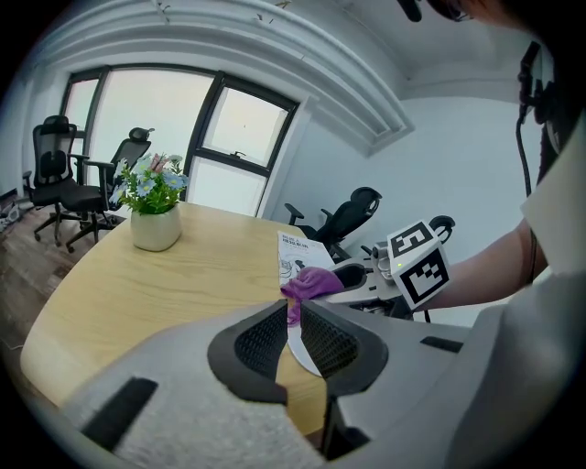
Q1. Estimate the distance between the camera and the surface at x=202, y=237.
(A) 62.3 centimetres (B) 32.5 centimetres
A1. B

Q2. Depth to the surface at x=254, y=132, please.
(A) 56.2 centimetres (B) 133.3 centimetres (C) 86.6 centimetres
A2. B

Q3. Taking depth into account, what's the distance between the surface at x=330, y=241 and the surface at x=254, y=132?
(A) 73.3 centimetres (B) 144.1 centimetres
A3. B

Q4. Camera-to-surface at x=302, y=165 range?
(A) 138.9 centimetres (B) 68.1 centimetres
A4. A

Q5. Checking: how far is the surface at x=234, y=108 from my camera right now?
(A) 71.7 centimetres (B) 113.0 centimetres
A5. B

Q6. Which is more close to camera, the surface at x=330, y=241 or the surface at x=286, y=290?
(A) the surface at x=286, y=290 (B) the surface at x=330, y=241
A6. A

